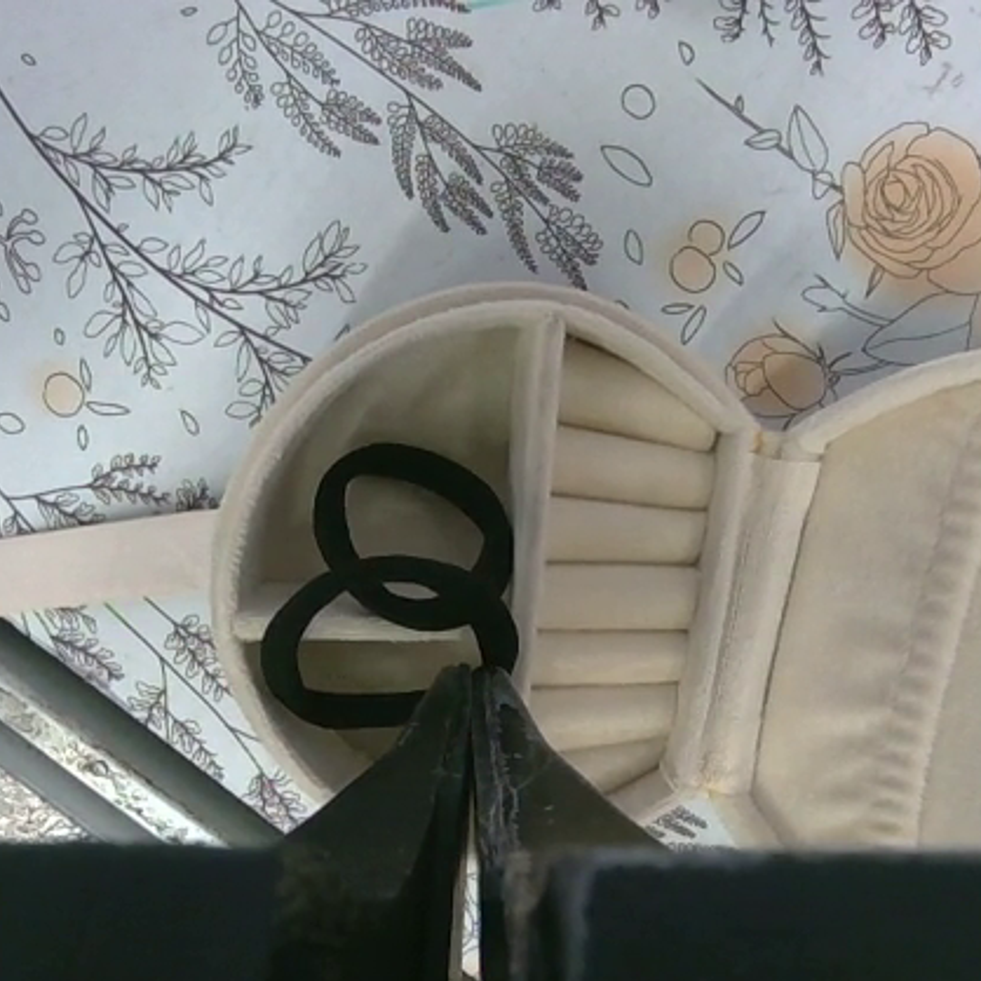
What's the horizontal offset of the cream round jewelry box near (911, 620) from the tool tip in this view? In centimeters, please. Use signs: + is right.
7.0
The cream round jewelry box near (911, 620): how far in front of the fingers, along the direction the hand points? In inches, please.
0.3
